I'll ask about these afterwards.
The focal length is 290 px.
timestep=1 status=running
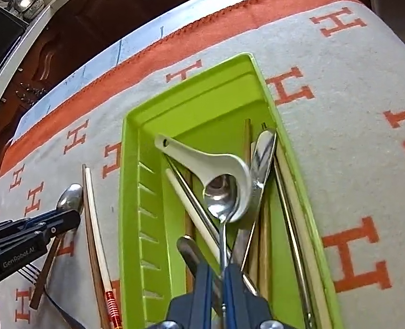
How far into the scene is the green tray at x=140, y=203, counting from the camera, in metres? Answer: Around 0.202 m
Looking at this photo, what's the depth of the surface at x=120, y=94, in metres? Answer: Around 0.355 m
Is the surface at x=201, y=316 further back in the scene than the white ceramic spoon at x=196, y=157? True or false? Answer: False
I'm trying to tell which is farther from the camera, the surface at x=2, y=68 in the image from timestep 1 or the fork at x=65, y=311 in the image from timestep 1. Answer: The surface at x=2, y=68 in the image from timestep 1
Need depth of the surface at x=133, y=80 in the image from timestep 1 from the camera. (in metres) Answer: Around 0.357 m
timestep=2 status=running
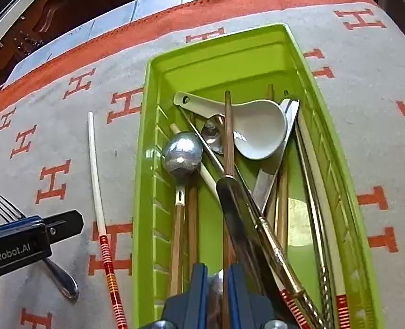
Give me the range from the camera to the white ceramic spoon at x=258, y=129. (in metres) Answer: Around 0.189 m
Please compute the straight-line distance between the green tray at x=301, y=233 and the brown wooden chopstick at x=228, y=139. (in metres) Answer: Around 0.075 m
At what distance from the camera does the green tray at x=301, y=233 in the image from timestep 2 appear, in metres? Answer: Around 0.162 m
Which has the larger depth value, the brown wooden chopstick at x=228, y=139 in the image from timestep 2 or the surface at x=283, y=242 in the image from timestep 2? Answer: The brown wooden chopstick at x=228, y=139 in the image from timestep 2
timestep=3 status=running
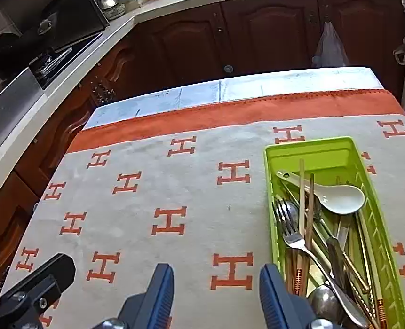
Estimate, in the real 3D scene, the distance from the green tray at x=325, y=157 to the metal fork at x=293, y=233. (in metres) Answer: Around 0.123 m
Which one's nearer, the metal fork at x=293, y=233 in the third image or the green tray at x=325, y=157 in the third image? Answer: The metal fork
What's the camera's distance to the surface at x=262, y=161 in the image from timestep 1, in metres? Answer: Around 0.194 m
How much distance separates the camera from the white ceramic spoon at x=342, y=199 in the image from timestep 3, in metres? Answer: Around 0.294 m
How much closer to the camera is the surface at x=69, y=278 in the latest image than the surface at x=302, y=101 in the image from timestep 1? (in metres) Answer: 0.077 m
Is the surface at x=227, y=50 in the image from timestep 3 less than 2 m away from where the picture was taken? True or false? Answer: True
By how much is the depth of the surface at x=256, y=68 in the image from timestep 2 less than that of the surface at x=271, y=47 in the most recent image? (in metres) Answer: 0.822 m
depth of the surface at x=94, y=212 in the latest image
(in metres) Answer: Around 0.425 m
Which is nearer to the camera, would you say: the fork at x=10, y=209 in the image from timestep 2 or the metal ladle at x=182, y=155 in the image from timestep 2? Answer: The metal ladle
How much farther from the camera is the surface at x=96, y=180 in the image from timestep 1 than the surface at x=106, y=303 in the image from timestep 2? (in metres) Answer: 0.112 m
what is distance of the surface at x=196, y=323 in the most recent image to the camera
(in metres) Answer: Around 0.263 m
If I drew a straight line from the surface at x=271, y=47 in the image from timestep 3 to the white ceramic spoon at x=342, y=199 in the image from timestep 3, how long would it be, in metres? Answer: Around 0.926 m
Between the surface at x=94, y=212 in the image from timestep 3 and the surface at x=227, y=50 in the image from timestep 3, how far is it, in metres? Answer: Around 0.903 m
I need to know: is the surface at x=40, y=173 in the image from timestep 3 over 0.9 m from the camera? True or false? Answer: False
